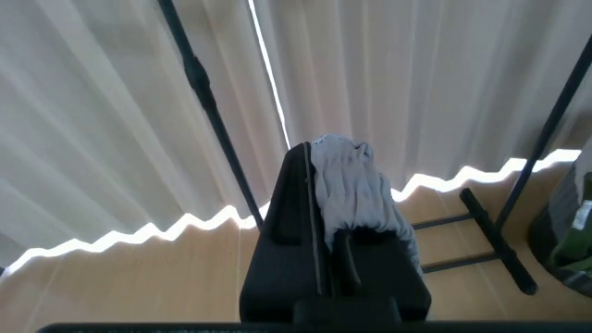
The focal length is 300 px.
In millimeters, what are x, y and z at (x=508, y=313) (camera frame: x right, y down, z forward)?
(635, 434, 860)

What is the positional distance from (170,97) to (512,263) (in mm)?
1163

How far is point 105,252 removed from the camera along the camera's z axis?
51.25 inches

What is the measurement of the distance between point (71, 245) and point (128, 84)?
979 millimetres

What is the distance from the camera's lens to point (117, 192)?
1132mm

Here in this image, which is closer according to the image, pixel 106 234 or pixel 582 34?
pixel 582 34

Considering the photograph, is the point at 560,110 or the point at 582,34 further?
the point at 582,34

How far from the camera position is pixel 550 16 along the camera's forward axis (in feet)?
2.458

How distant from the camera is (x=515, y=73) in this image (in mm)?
867

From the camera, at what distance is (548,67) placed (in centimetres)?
85.1

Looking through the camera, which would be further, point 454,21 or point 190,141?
point 190,141

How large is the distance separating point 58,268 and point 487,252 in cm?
171.1

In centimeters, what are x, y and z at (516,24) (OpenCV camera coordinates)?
(58.1, -36.5, 76.1)

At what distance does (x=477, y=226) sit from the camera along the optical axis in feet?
3.461

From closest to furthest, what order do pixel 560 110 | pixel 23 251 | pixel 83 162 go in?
pixel 560 110, pixel 83 162, pixel 23 251

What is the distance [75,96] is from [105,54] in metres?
0.196

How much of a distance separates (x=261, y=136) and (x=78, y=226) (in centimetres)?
93.0

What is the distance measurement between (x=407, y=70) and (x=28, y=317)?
166.1cm

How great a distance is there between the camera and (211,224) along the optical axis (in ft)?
4.209

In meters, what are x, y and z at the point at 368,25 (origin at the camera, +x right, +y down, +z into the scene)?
(0.196, -0.360, 0.763)

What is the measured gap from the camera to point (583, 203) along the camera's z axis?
61.1 centimetres

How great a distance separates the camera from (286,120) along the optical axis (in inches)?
36.01

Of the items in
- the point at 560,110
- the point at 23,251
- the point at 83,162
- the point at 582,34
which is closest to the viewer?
the point at 560,110
